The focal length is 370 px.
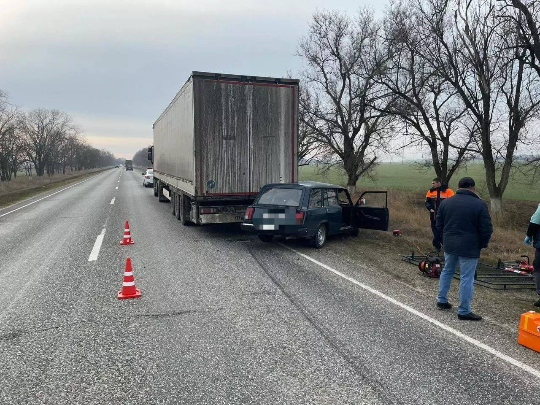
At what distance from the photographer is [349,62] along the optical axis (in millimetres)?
22938

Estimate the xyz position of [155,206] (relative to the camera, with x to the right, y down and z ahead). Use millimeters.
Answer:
(-5422, 190, 17578)

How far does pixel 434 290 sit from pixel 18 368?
17.9 ft

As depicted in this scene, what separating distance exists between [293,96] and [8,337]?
26.1 feet

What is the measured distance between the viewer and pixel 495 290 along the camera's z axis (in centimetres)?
589

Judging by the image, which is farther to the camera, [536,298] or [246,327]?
[536,298]

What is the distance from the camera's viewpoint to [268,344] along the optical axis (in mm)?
3885

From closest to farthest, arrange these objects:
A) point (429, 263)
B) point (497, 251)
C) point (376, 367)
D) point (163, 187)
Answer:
point (376, 367) < point (429, 263) < point (497, 251) < point (163, 187)

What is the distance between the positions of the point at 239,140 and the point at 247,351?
649 cm

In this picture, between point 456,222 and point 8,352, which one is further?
point 456,222

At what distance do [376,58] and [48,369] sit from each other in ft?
70.0

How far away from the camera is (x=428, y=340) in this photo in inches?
158

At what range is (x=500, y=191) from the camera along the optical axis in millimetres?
16734

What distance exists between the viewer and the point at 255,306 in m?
4.98

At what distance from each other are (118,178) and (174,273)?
1891 inches

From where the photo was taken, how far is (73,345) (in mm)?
3852

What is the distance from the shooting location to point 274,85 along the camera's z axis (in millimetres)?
9578

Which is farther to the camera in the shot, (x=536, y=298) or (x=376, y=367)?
(x=536, y=298)

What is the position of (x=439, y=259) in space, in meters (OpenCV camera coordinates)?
(3.32, 1.11, 7.27)

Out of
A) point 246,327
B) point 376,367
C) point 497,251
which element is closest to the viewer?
point 376,367

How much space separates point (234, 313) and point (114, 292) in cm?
200

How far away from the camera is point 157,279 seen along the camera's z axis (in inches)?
243

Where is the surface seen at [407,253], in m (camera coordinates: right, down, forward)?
(3.17, 1.17, 8.55)
